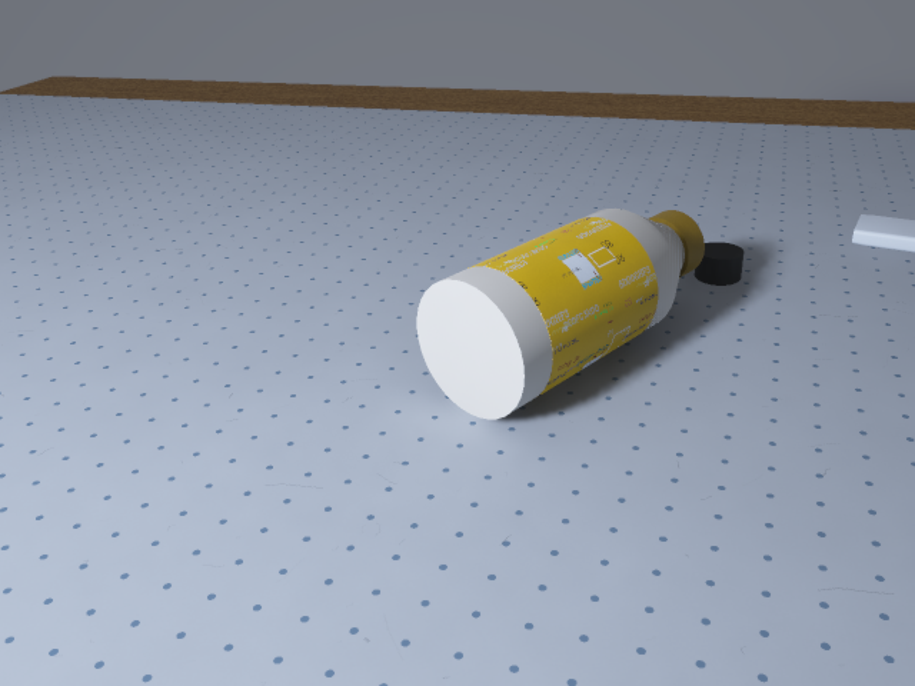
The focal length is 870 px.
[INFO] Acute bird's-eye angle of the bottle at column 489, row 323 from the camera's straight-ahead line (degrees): 46
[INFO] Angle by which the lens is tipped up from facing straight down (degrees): 62
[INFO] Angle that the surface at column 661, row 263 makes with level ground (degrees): 63
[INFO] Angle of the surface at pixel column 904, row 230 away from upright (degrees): 88
